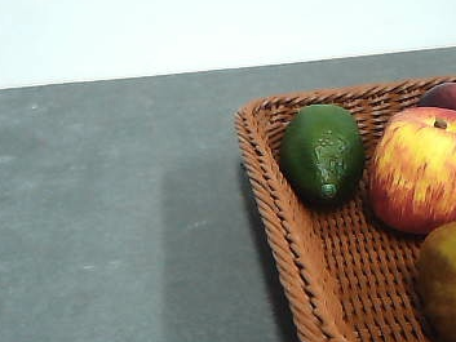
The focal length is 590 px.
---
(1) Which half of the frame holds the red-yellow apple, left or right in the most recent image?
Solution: right
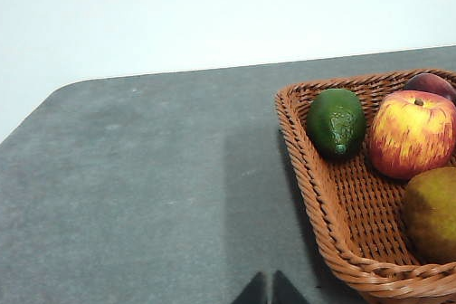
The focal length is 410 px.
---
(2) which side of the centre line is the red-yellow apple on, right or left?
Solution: right
